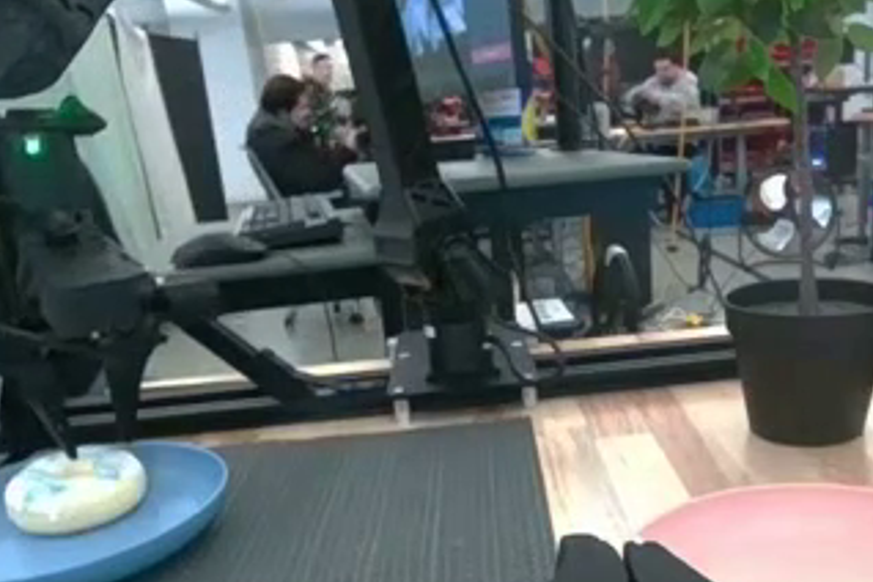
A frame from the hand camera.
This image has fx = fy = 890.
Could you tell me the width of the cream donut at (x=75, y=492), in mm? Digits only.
50
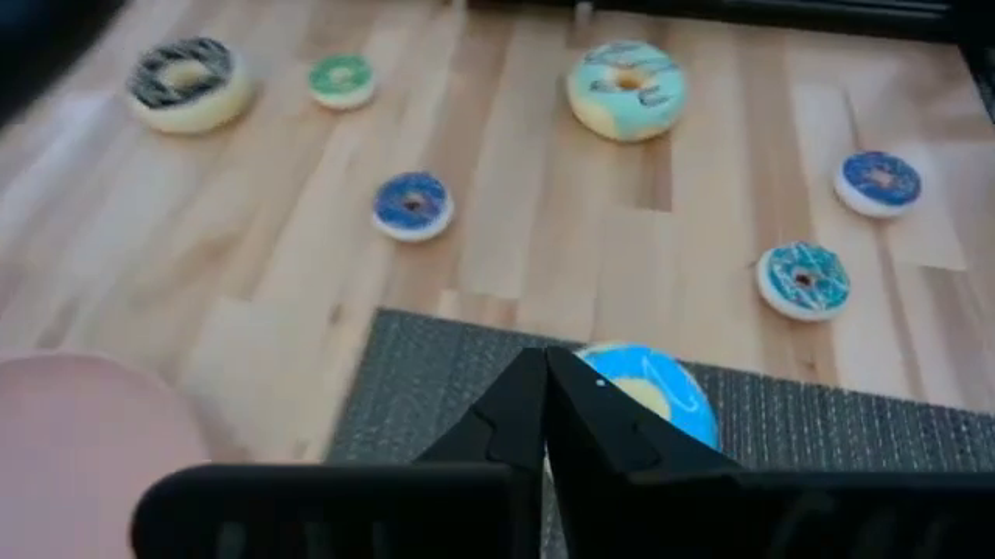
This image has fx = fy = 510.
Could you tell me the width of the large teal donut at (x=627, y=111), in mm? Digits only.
80
